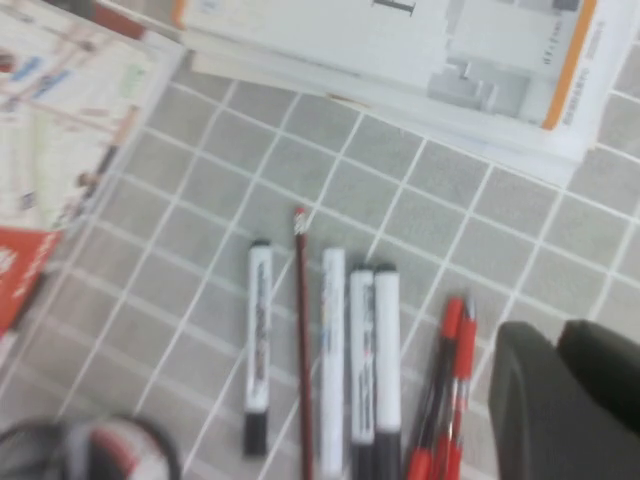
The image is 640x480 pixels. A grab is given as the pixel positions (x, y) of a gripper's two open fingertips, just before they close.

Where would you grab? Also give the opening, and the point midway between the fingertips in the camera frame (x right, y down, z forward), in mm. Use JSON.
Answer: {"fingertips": [[234, 344], [287, 344]], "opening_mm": 36, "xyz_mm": [-34, 66, 406]}

